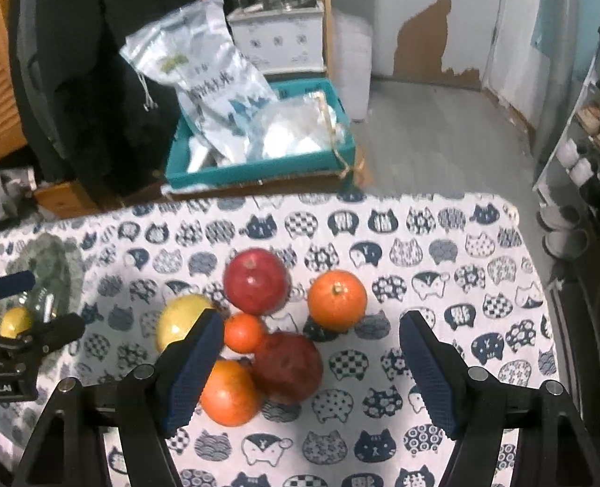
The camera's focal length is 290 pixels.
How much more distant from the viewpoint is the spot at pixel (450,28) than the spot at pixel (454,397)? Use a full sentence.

The spot at pixel (450,28) is farther from the camera than the spot at pixel (454,397) by 984 mm.

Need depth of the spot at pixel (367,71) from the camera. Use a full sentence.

The camera depth at the spot at pixel (367,71) is 924 mm.

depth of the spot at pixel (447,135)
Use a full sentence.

Along the camera's viewing axis, the spot at pixel (447,135) is 1064 mm out.

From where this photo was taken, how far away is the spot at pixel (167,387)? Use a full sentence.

The picture puts the spot at pixel (167,387) at a depth of 70 mm.

